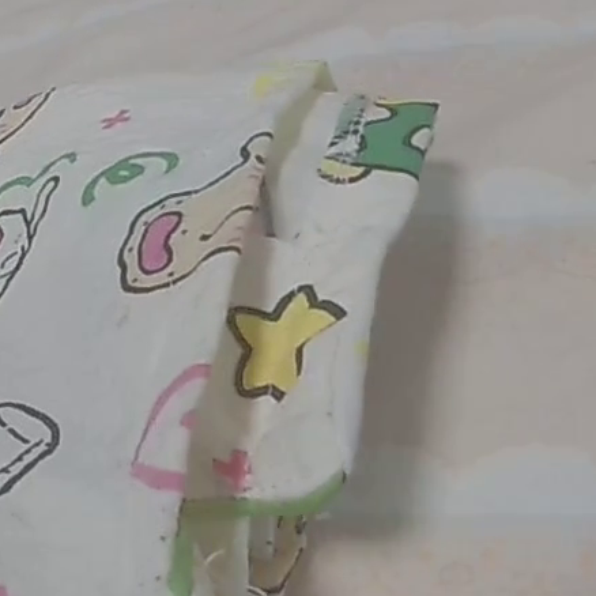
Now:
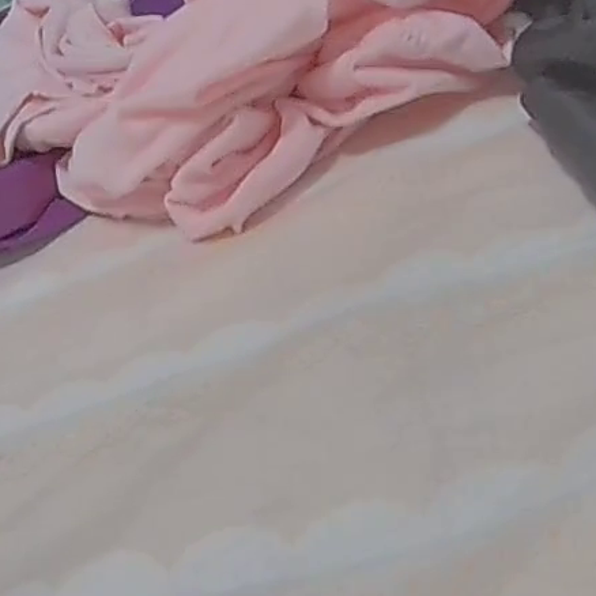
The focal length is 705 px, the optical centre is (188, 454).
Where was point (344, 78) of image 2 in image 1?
out of view
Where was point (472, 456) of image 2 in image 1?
out of view
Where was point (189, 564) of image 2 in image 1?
[391, 38]
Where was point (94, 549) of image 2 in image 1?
[316, 34]
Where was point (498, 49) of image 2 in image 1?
out of view
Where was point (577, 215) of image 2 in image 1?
out of view
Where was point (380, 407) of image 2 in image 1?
out of view
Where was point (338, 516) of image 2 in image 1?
[500, 20]
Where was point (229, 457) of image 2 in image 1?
out of view
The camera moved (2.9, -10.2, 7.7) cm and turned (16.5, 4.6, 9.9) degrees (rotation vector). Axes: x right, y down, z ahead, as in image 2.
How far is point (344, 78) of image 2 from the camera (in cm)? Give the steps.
In image 1: out of view, so can't triangulate
Estimated depth ≈ 22.4 cm
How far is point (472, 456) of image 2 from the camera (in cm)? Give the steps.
In image 1: out of view, so can't triangulate
Estimated depth ≈ 14.7 cm
